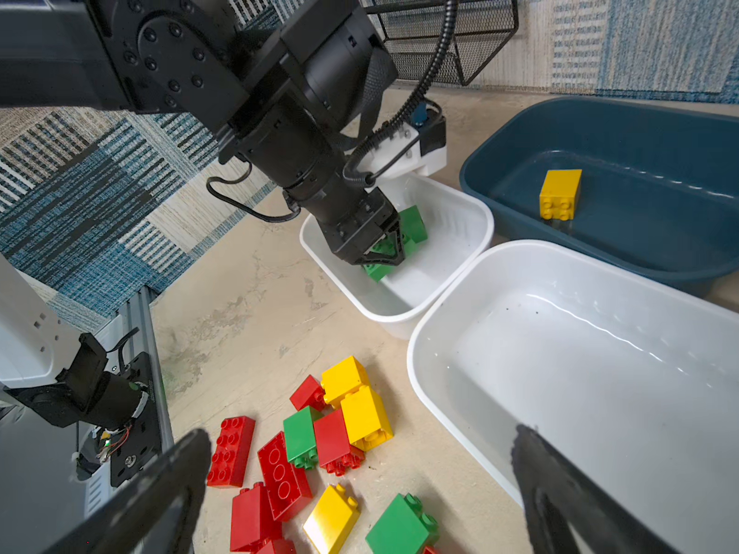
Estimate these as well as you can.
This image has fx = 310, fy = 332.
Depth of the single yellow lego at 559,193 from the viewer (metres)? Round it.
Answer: About 0.33 metres.
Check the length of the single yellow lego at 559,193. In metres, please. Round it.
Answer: About 0.05 metres.
